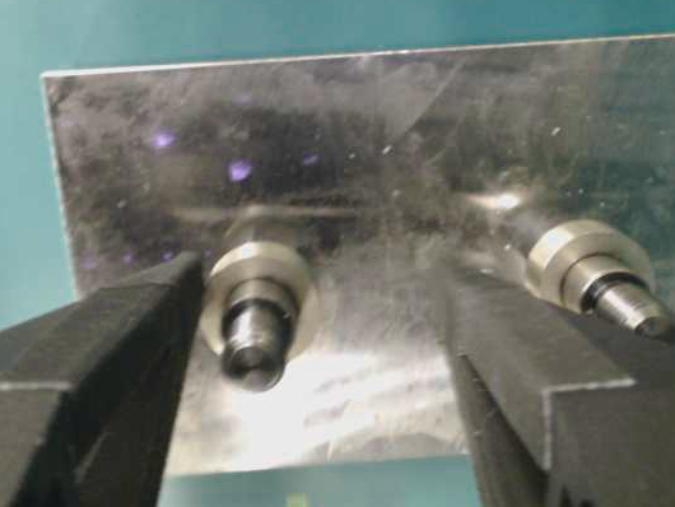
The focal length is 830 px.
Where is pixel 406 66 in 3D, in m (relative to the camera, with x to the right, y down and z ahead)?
(0.015, -0.041, 0.183)

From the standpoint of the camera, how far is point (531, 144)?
7.48 inches

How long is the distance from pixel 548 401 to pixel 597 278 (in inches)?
2.70

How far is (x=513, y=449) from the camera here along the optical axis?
4.80 inches

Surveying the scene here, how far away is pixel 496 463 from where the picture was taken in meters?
0.127

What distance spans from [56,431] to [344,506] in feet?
0.540

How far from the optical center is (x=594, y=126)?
0.623 feet

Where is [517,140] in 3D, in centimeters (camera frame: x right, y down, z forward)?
(4.1, -2.6, 18.9)

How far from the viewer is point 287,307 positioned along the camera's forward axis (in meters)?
0.160

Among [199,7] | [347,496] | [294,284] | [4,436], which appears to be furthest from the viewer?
[347,496]

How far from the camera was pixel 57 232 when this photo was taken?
0.698 ft

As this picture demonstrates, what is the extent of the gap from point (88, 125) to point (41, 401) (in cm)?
10.6

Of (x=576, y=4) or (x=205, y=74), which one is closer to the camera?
(x=205, y=74)

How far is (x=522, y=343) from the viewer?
11.0 centimetres

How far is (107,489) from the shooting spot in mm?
118

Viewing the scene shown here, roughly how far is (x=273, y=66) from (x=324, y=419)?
0.085 m

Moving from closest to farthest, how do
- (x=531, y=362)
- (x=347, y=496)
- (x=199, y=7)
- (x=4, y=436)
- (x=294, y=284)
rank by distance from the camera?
(x=4, y=436), (x=531, y=362), (x=294, y=284), (x=199, y=7), (x=347, y=496)

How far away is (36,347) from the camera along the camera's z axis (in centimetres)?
10.2

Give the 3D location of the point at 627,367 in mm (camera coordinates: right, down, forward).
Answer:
(33, 13, 95)

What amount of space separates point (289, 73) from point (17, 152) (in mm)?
75

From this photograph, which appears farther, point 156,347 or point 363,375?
point 363,375

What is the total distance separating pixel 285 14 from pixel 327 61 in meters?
0.028

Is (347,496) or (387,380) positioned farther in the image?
(347,496)
